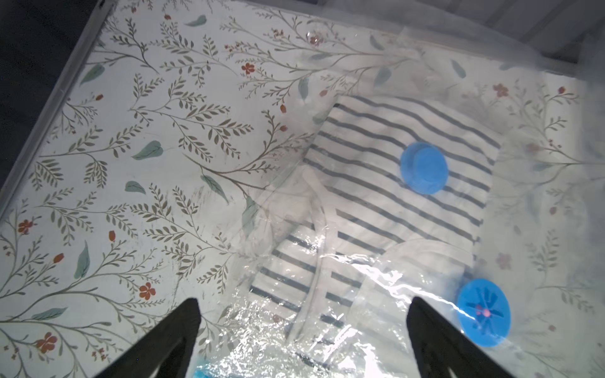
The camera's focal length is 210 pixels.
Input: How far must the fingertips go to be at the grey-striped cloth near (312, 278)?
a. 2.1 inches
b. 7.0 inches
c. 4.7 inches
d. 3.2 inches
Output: c.
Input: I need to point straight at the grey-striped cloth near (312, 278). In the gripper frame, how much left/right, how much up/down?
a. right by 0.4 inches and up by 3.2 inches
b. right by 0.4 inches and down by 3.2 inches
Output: b.
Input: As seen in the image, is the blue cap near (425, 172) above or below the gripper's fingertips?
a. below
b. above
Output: b.
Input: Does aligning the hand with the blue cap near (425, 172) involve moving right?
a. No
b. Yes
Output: b.
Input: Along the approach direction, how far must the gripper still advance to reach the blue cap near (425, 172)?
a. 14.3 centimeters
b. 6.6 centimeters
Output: a.
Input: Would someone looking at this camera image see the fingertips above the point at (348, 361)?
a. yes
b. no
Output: a.
